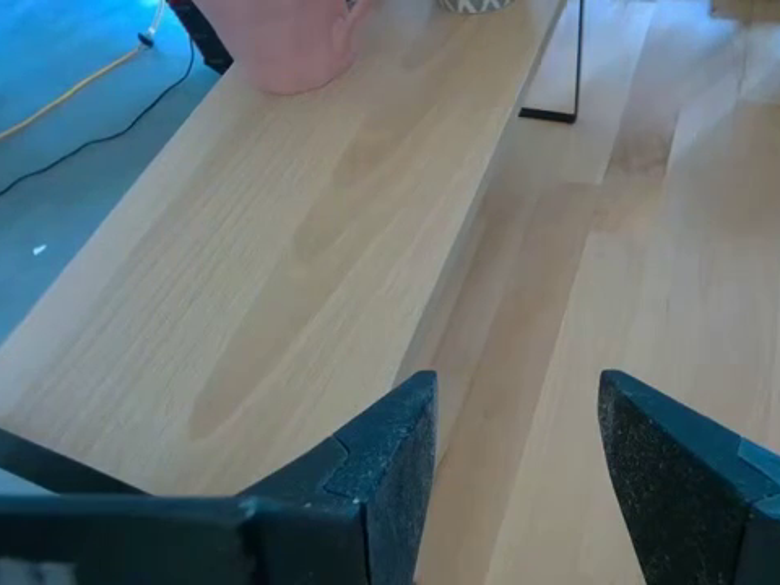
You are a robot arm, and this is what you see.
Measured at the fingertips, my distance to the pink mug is 258 millimeters.
